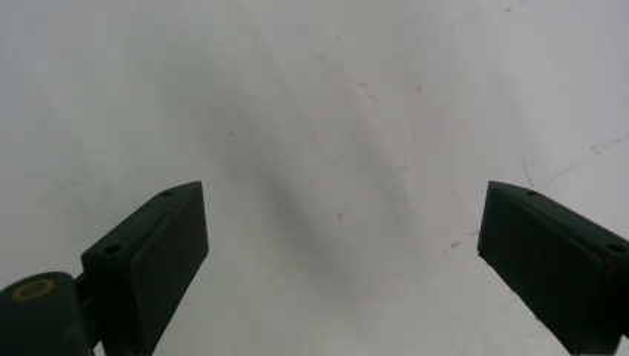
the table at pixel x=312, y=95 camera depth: 13.6cm
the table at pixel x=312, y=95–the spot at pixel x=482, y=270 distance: 11.7cm
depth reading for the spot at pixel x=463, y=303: 15.8cm
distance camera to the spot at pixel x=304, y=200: 14.3cm
